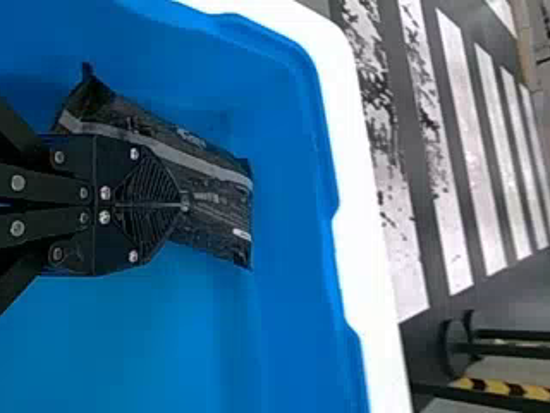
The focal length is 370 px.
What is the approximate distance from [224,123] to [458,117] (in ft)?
10.250

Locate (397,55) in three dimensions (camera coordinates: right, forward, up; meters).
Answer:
(0.790, 2.332, 0.967)

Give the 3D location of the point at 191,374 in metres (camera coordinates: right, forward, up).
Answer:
(-0.053, 0.239, -0.107)

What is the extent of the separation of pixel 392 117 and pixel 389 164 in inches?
12.31

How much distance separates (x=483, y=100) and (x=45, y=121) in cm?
411.2

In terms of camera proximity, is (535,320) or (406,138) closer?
(406,138)

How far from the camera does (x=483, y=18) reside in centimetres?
414.9

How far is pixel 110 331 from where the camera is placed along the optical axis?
21.3 centimetres

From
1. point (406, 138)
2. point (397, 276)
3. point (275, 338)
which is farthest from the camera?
point (406, 138)

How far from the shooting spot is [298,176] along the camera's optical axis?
0.259 meters

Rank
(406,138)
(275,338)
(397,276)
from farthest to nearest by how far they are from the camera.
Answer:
(406,138)
(397,276)
(275,338)

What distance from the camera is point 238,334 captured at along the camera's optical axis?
0.870 feet

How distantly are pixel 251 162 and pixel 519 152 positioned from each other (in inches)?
193.97

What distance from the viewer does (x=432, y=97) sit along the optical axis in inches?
103.30

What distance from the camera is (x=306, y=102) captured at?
26.2 centimetres

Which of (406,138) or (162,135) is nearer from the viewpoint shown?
(162,135)

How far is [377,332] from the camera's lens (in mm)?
388

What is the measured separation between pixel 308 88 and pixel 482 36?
15.360ft

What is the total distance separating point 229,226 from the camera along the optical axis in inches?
9.77

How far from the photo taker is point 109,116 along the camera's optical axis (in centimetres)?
20.6

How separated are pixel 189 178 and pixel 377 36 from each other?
7.534 ft

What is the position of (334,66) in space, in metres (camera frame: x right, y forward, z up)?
(0.069, 0.424, 0.162)

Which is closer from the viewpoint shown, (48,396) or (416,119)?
(48,396)
